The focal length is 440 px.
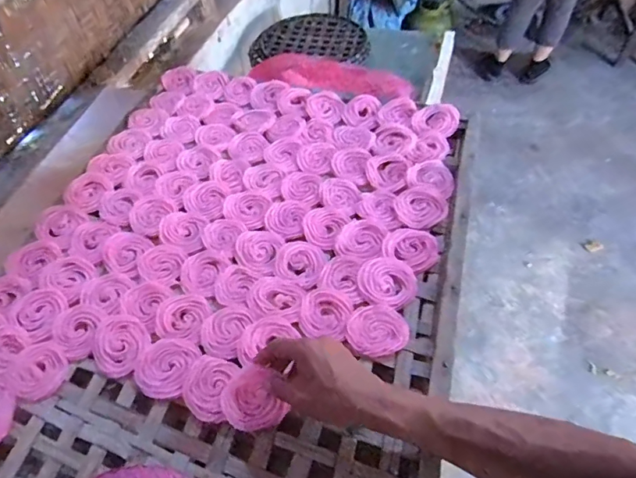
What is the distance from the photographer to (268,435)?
0.452 m

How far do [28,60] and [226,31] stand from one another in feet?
2.397

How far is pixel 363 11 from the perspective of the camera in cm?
254.6

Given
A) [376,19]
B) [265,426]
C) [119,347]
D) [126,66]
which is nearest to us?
[265,426]

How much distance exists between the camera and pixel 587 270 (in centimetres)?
171.5

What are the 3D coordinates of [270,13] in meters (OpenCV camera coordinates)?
(-0.203, -0.880, 1.802)

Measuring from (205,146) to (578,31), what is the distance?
2365 mm

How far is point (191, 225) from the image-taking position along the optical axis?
642 millimetres

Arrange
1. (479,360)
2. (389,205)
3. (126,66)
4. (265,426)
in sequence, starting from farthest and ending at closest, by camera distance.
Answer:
(479,360) > (126,66) > (389,205) > (265,426)

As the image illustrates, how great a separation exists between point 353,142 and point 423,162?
11.9 cm

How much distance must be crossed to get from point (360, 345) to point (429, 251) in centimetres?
18.0

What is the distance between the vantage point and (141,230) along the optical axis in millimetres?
623

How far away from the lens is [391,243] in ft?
2.046

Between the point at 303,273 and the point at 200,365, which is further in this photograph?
the point at 303,273

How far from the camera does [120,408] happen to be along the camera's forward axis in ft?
1.522

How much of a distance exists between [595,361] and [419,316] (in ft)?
4.058

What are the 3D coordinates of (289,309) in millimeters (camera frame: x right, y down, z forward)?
(-40, 91, 553)

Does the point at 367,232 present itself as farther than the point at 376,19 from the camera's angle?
No

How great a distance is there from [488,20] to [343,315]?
2.441 m

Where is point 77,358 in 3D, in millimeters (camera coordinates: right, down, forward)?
(-297, 147, 494)

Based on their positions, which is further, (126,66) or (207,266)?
(126,66)

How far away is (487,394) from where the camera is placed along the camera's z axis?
1.417 meters

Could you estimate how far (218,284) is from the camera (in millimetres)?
574
